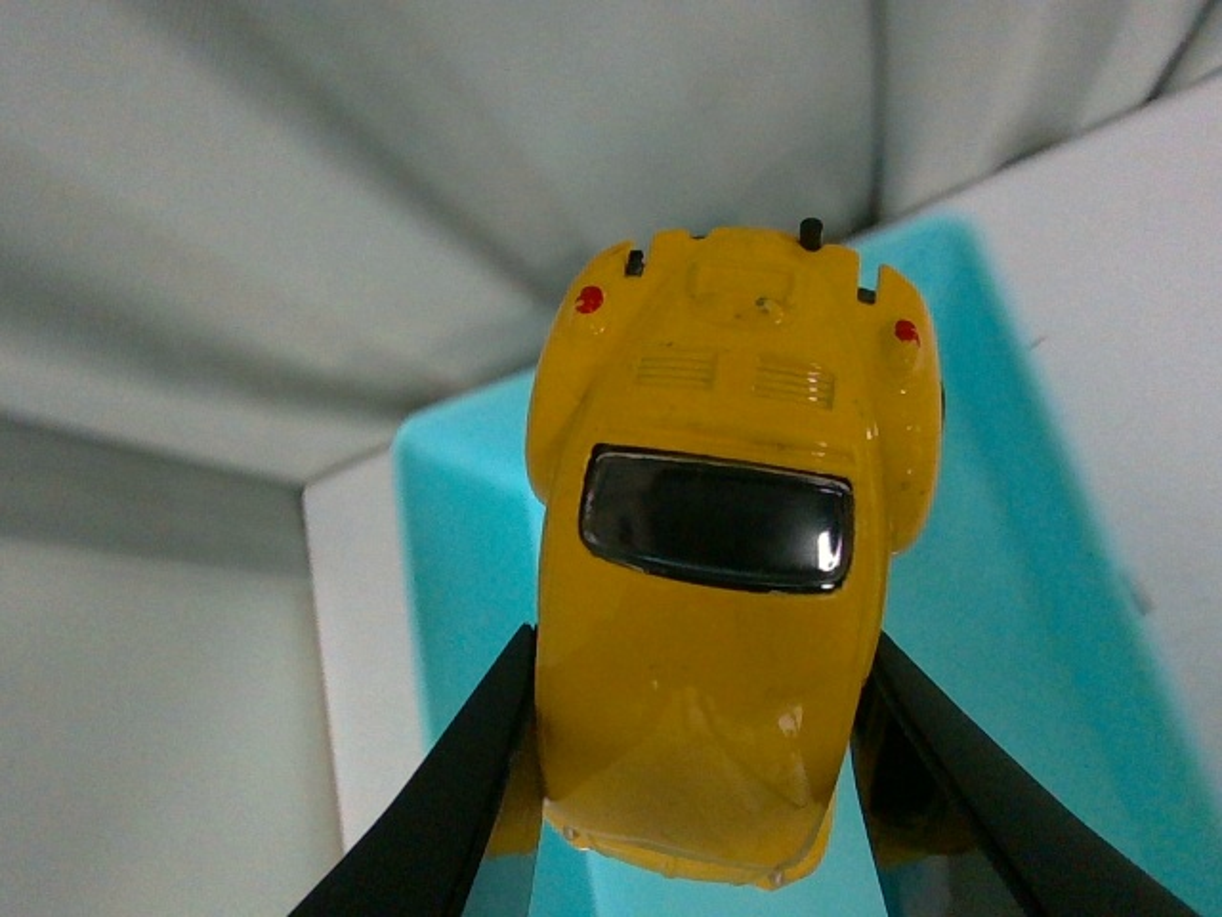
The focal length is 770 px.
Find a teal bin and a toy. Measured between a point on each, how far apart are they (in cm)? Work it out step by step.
Teal bin: at (1012, 606), depth ~ 29.6 cm
Toy: at (736, 425), depth ~ 7.7 cm
Gap across the image ~ 15.6 cm
Depth gap = 29.6 - 7.7 = 21.9 cm
Distance = sqrt(gap across the image**2 + depth gap**2) = sqrt(15.6**2 + 21.9**2) = 26.9 cm
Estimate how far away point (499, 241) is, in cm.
29.6
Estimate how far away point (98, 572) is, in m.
0.36
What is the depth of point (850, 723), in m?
0.08
